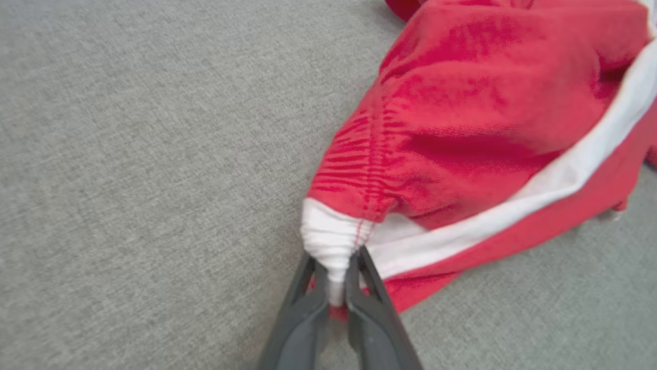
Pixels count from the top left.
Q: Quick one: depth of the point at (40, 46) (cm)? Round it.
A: 15 centimetres.
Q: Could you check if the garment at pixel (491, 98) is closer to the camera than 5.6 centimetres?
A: No.
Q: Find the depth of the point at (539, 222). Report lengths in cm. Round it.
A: 12 centimetres.
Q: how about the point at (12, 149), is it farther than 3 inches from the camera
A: Yes.
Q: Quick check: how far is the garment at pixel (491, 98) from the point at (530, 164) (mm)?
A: 29 millimetres.
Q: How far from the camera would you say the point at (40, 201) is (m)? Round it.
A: 0.11 metres.
